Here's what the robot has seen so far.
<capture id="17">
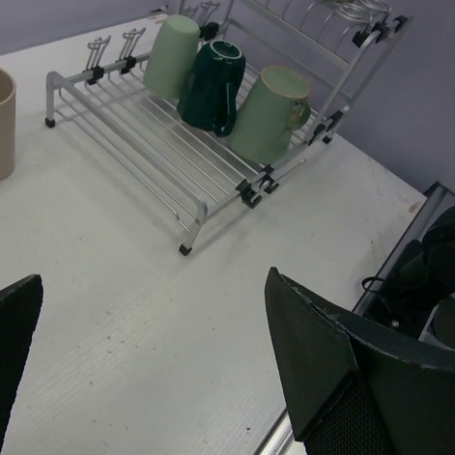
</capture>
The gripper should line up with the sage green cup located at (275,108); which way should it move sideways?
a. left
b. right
b

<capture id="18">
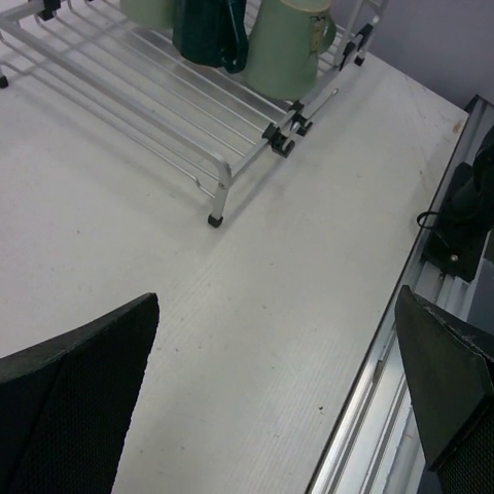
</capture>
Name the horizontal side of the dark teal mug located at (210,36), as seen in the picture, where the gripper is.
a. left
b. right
b

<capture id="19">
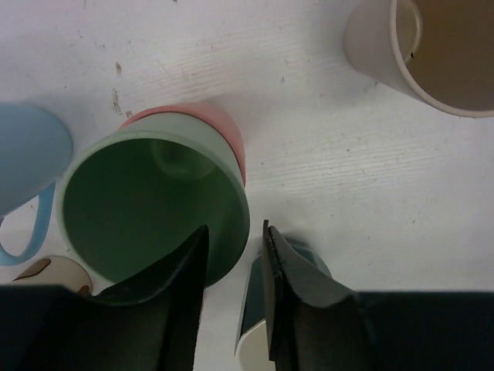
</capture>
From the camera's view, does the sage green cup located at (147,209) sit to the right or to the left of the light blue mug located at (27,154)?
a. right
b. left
a

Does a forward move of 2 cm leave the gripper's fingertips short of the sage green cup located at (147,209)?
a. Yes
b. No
a

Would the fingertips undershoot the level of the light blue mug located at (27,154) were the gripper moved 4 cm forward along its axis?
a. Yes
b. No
a

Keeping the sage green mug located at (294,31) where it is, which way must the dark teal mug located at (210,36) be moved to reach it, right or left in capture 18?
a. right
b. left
a

